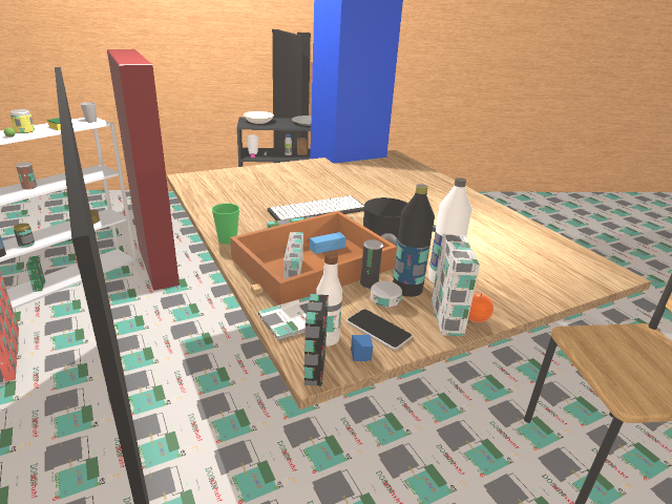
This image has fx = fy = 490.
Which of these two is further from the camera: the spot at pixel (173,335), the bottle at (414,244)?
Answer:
My answer is the spot at pixel (173,335).
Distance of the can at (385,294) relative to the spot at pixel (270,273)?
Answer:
0.31m or so.
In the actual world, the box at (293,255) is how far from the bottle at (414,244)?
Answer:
0.33m
